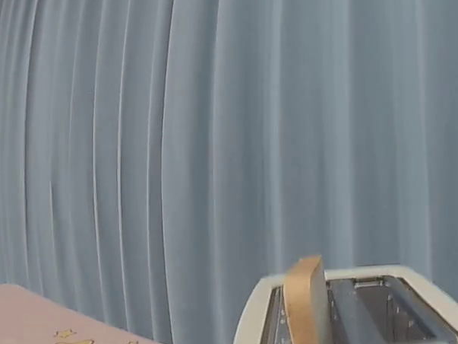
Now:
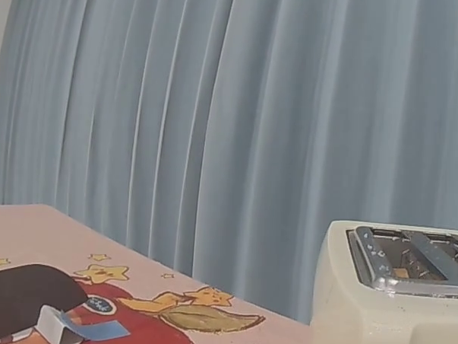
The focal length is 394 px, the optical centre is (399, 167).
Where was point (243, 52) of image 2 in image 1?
[185, 97]
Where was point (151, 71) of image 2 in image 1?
[100, 129]
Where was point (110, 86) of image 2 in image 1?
[63, 149]
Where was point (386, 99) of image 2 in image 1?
[332, 124]
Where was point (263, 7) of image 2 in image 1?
[199, 48]
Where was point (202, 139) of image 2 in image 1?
[159, 191]
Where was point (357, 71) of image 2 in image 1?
[299, 100]
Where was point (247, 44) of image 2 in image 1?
[188, 89]
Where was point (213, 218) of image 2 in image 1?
[182, 270]
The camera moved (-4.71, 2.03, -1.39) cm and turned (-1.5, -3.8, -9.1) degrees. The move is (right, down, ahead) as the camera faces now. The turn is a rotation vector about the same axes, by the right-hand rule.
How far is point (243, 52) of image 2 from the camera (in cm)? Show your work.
Match in image 1: (185, 97)
Lens distortion: too large to triangulate
Depth by eye ~ 113.4 cm
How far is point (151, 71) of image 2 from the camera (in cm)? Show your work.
Match in image 1: (100, 129)
Lens distortion: too large to triangulate
Depth by eye ~ 133.6 cm
